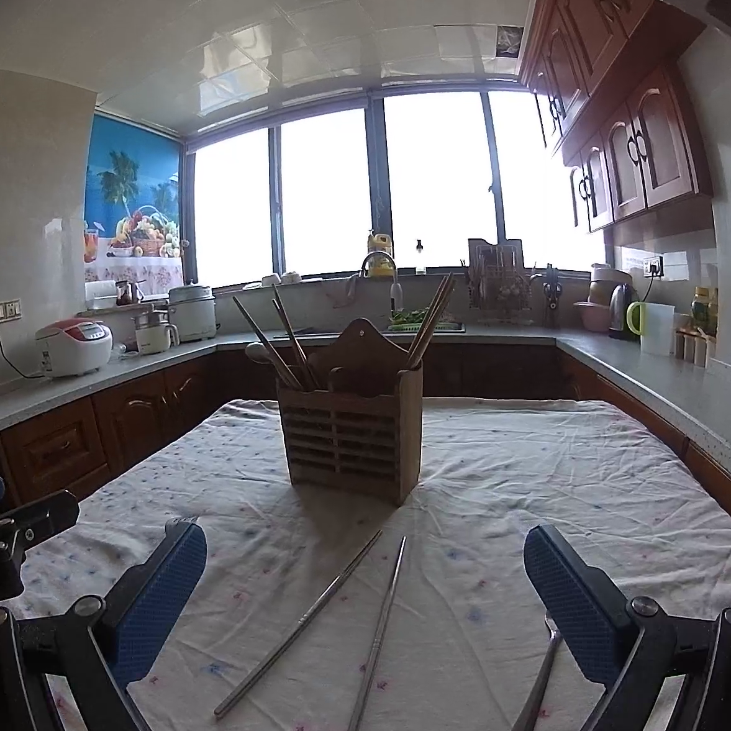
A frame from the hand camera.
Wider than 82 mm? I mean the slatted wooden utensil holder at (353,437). yes
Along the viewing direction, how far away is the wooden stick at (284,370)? approximately 409 mm
